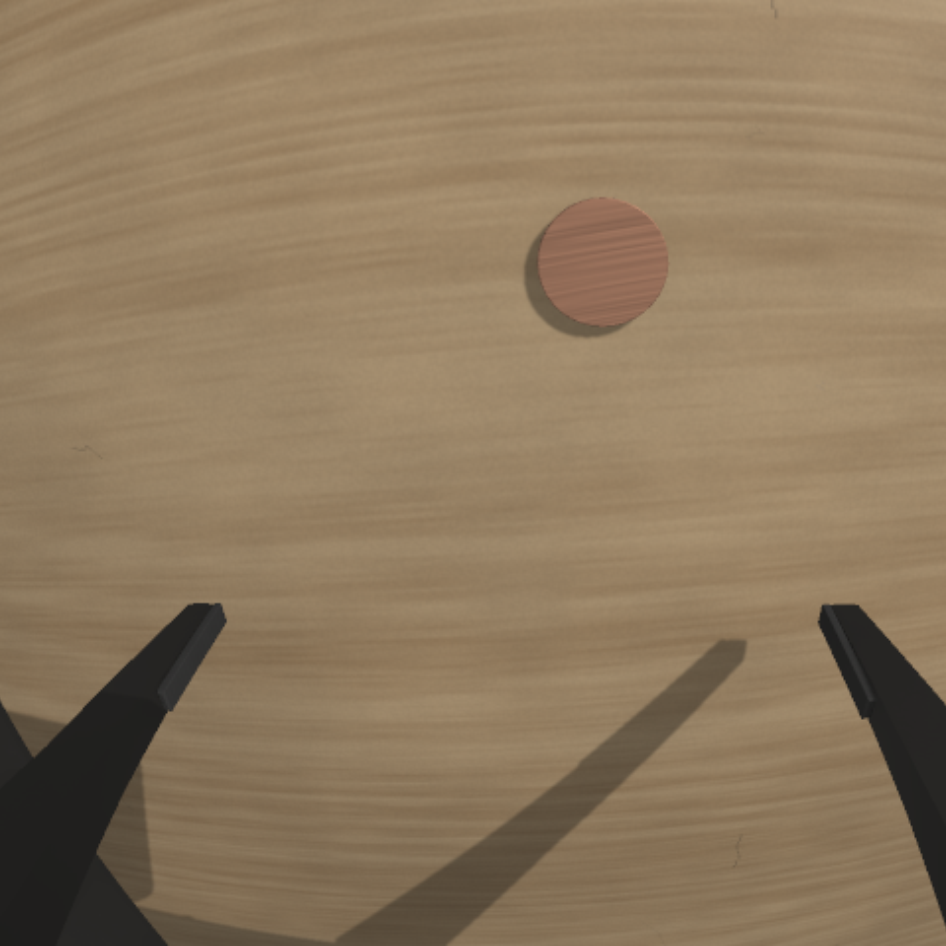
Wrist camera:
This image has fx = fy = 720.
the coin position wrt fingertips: Right by 1 cm, up by 5 cm and forward by 1 cm
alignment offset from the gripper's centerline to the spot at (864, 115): Right by 5 cm and up by 8 cm
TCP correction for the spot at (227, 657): Left by 6 cm and down by 2 cm
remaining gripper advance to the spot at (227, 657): 1 cm
